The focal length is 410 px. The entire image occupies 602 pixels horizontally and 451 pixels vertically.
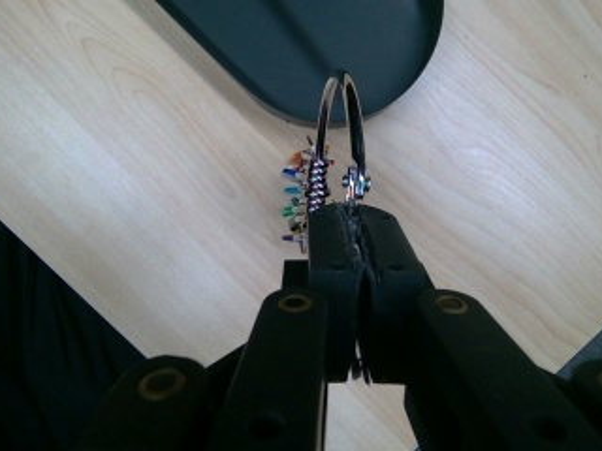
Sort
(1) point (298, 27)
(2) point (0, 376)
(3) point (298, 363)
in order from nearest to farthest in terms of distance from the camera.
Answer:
(3) point (298, 363), (1) point (298, 27), (2) point (0, 376)

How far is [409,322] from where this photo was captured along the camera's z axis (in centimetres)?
7.7

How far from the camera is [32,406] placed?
1.148ft

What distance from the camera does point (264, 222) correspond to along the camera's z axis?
0.31 meters

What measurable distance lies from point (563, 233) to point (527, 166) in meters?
0.06

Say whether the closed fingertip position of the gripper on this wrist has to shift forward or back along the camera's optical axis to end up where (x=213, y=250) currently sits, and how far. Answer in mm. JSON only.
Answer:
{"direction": "forward", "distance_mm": 197}

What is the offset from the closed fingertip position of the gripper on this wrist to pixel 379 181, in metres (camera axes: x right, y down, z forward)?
(0.046, -0.039, 0.192)

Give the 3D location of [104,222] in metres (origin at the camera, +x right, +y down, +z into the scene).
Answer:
(-0.146, -0.002, 0.308)

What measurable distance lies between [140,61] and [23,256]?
0.18m

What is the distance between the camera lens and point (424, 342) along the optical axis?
6.8 centimetres

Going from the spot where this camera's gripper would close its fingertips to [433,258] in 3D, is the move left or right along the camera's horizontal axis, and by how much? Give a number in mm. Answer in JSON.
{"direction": "right", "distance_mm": 89}

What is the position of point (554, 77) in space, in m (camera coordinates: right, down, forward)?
(0.189, -0.110, 0.297)

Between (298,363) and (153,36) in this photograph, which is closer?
(298,363)

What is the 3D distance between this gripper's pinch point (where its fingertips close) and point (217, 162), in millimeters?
212

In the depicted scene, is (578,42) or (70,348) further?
(70,348)

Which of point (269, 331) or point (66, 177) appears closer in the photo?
point (269, 331)

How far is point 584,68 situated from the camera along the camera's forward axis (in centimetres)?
29.6

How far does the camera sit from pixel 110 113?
0.30 meters

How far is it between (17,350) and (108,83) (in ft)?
0.77

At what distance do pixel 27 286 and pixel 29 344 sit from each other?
0.164 ft

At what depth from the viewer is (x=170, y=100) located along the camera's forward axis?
300 mm

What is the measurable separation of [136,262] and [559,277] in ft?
1.06

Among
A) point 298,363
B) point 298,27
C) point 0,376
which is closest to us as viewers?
point 298,363

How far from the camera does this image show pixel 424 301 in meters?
0.07

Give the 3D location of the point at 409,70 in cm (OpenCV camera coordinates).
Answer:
(7.9, -11.3, 29.4)

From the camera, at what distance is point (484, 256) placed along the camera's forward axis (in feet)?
1.01

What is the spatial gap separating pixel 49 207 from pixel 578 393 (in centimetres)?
34.0
